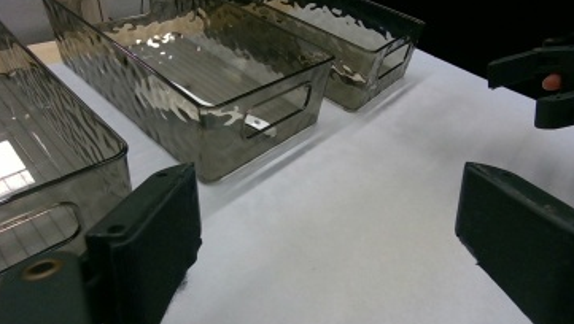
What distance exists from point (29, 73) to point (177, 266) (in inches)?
11.19

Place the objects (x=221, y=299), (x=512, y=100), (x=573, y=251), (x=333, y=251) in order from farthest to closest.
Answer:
(x=512, y=100)
(x=333, y=251)
(x=221, y=299)
(x=573, y=251)

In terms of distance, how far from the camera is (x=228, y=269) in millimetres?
229

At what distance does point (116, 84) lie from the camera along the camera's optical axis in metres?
0.310

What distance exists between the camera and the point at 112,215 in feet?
0.237

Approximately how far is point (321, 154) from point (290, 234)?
0.328 feet

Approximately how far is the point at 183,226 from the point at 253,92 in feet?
0.585

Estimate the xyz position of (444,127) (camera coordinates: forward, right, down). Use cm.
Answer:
(39.9, 18.6, -4.0)

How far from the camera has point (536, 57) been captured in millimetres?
289

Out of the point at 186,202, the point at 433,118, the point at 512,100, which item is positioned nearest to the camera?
the point at 186,202

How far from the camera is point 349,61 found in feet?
1.188

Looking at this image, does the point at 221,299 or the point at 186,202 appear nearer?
the point at 186,202

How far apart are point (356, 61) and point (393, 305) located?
0.240 m

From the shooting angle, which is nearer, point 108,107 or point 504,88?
point 108,107

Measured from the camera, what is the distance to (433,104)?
439 millimetres

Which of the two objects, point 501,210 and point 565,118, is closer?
point 501,210

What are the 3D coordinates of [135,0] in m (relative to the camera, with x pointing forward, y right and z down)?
(0.416, -0.181, -0.194)

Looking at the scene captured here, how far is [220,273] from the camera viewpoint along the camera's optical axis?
226mm

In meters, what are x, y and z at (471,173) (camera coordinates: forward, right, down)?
(0.083, 0.046, 0.003)

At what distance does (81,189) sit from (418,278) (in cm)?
22.0

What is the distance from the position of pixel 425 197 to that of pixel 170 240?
0.891 ft

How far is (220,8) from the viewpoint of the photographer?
402 mm

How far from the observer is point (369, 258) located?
0.822ft
